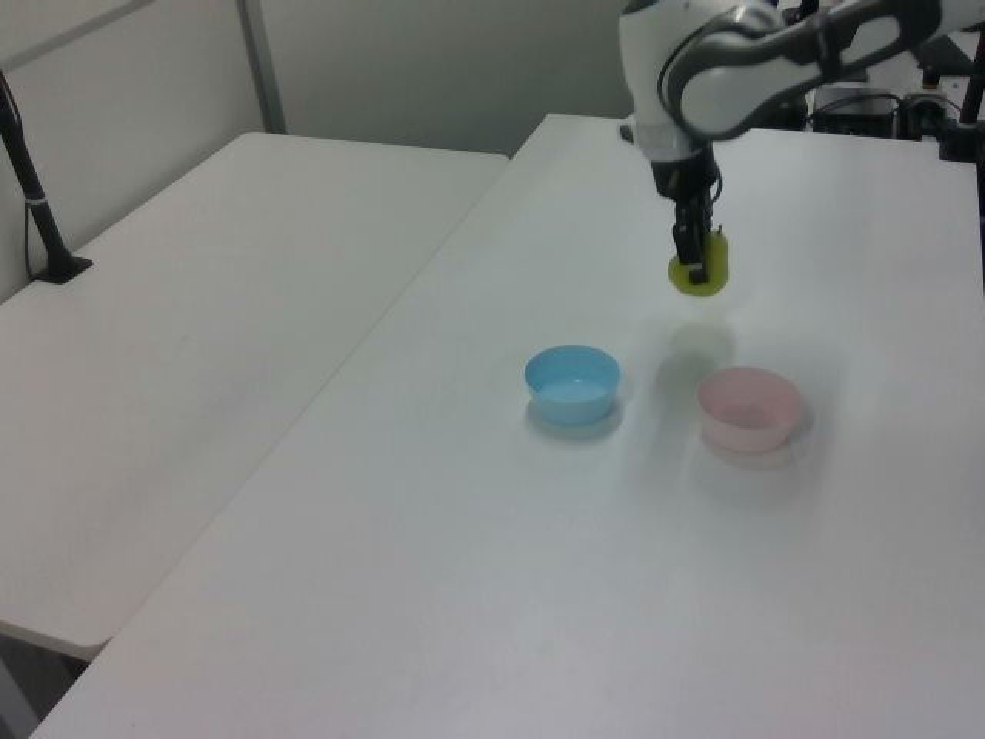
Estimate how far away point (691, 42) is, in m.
1.02
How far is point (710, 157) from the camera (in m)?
1.11
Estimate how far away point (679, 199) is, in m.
1.13
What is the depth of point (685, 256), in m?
1.16
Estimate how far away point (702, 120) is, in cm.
94.9
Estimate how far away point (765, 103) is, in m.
0.93
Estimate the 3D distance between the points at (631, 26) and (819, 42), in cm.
21.7
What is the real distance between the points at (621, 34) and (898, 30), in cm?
29.7
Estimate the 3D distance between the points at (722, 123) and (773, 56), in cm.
8.0
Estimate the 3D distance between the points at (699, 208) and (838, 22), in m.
0.32
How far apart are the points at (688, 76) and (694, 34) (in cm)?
10.5
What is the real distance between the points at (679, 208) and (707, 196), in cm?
5.5
